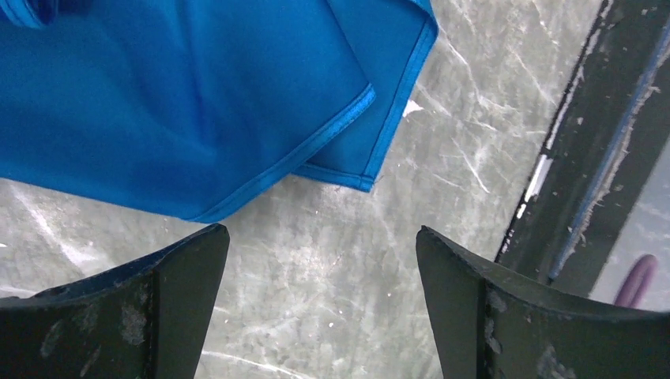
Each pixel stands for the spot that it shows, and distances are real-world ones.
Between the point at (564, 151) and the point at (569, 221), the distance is 6.0 centimetres.
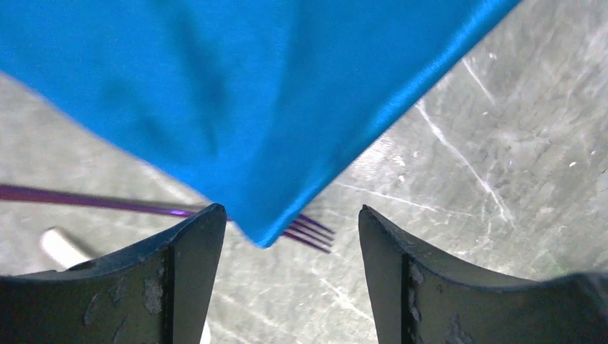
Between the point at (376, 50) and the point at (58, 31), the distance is 14.8 centimetres.
